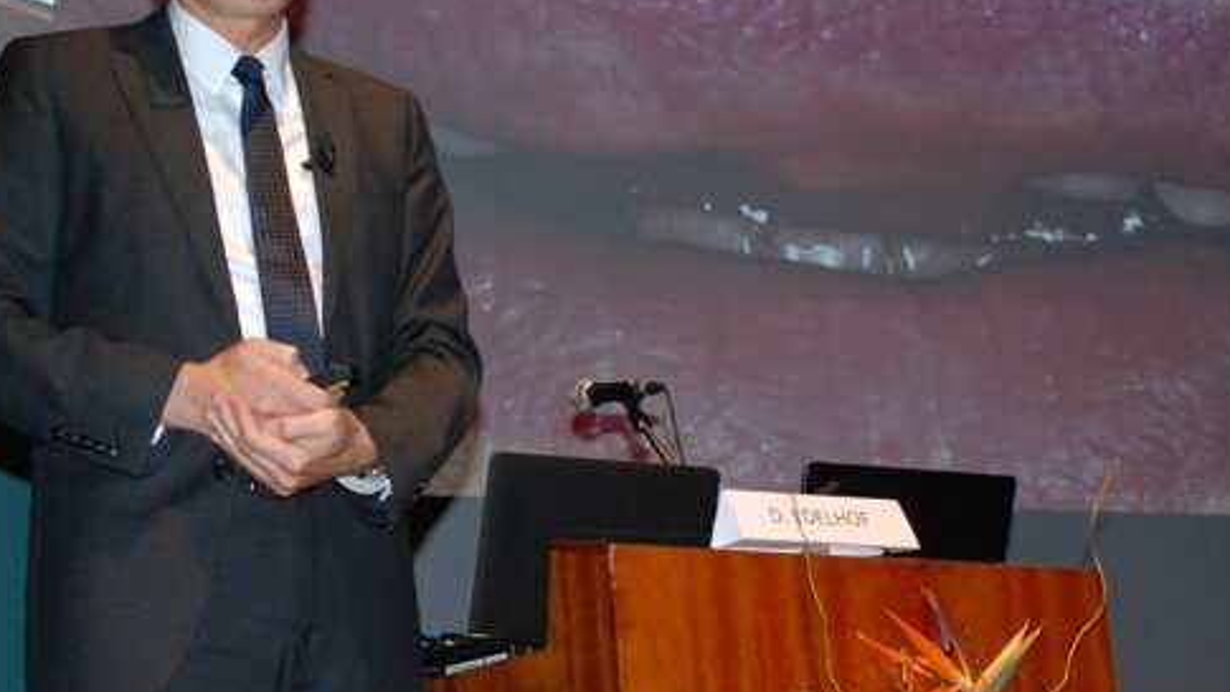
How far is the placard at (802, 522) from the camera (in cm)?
362.7
